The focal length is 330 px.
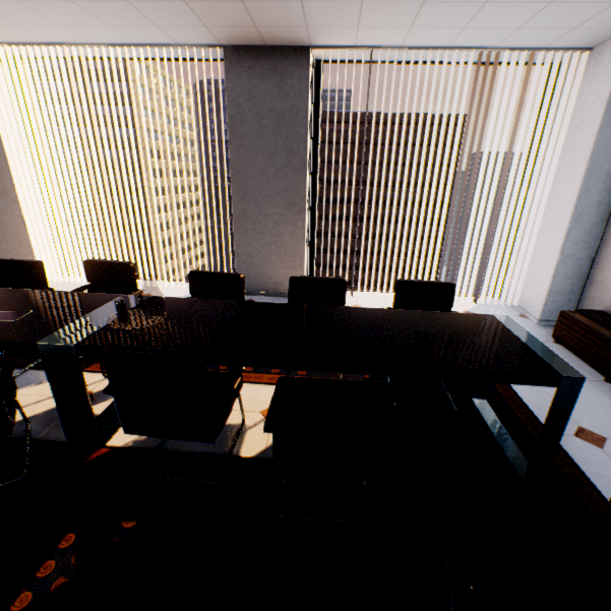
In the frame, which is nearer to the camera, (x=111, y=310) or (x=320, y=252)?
(x=111, y=310)

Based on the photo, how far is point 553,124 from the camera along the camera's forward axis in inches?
156

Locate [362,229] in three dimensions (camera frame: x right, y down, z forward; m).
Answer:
(10.48, -14.05, 59.58)

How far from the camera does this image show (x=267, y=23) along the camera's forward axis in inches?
124

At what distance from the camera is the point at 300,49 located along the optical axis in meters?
3.66

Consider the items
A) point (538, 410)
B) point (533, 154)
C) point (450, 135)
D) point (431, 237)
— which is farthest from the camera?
point (431, 237)

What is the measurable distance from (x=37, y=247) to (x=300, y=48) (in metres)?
4.59

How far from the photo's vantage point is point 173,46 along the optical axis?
3.73 meters

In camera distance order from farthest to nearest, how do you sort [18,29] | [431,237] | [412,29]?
[431,237] > [18,29] > [412,29]

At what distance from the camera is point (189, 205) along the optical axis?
80.3 m

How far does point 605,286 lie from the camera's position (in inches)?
140

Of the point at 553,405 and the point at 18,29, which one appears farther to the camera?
the point at 18,29

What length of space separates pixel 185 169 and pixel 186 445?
8638cm

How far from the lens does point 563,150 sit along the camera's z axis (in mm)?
3762

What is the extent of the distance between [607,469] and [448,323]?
1303 mm

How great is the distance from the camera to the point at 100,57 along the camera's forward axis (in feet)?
13.9

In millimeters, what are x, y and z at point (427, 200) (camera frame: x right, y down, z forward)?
(21445, -18442, 56831)

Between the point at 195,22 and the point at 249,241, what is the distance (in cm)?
230

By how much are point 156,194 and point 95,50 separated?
2731 inches

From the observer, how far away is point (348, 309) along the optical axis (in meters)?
2.38

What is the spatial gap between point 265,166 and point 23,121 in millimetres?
3535

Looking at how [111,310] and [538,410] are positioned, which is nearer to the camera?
[111,310]

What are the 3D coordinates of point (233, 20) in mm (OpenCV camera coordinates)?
(-685, -2708, 3104)
